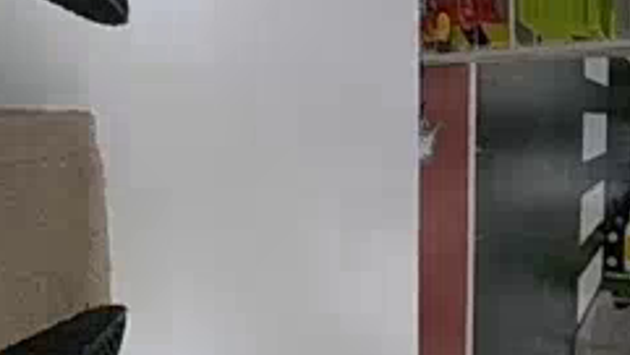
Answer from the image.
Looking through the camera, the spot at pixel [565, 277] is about 5.57 m away.
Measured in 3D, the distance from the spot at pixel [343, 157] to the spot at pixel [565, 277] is 5.79 m.
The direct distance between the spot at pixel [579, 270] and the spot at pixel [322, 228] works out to 6.49 m.
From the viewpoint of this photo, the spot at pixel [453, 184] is 2.96 m away.
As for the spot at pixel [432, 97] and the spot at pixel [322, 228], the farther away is the spot at pixel [432, 97].
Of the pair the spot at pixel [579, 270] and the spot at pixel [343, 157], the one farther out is the spot at pixel [579, 270].
